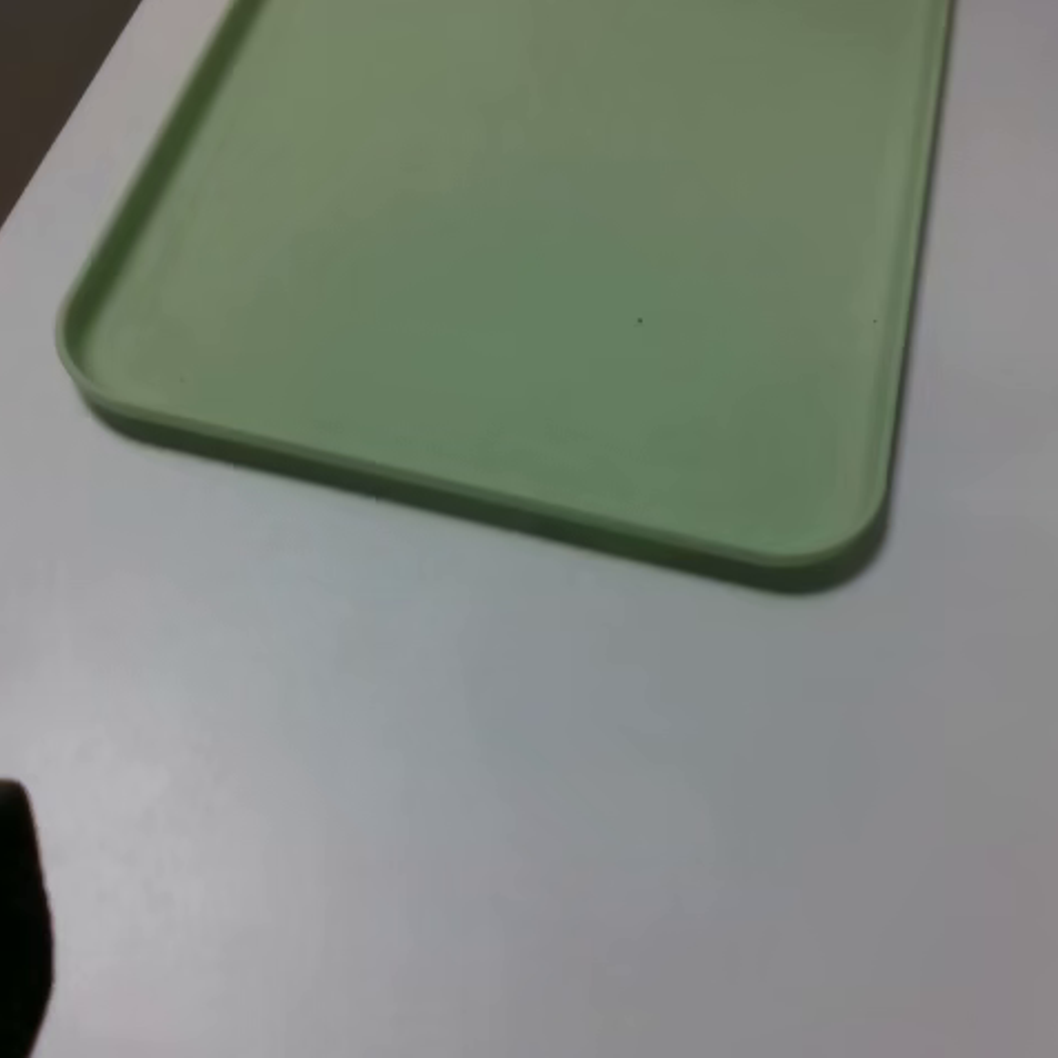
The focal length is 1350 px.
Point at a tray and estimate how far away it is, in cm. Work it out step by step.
Pixel: (518, 238)
Edge pixels: (131, 190), (915, 296)
Apparent size = √((915 − 131)² + (296 − 190)²) = 791 px
Actual size ≈ 27.5 cm
Distance from the camera = focal length × actual size / apparent size = 1350 × 27.5 / 791 = 46.9 cm
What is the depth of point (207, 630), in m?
0.393
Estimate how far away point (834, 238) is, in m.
0.486
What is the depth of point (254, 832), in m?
0.362
